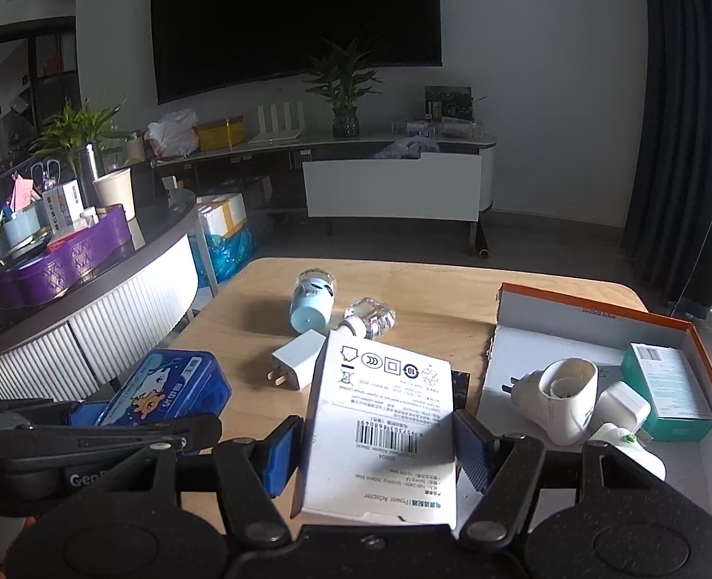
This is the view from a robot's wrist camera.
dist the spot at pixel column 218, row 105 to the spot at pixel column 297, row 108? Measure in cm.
42.1 centimeters
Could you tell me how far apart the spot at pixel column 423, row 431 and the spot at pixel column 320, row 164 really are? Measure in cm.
121.5 centimeters
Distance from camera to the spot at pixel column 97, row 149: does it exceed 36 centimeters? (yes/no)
yes
